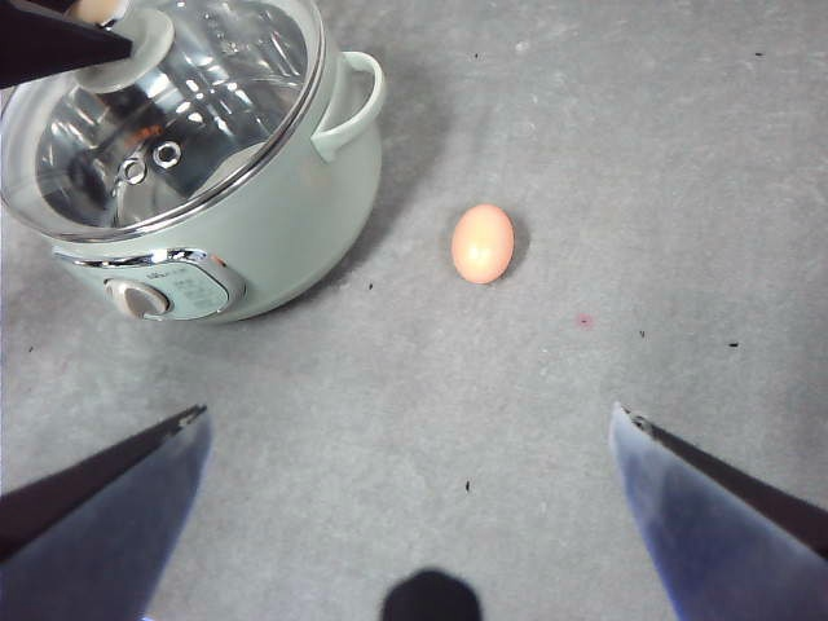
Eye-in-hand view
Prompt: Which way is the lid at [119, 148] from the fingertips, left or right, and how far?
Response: Left: 22.5cm

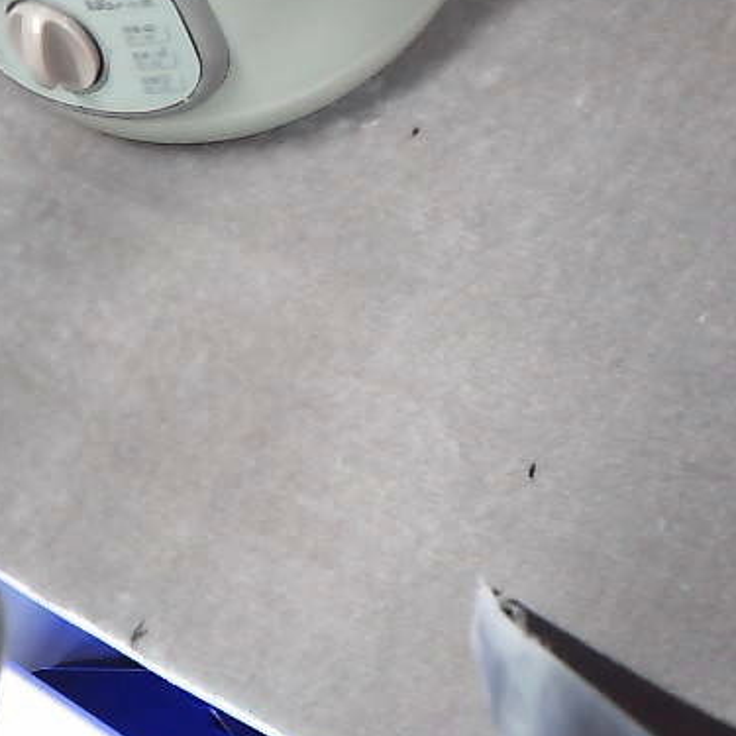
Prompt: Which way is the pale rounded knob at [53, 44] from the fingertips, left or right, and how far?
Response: Left: 7.4cm

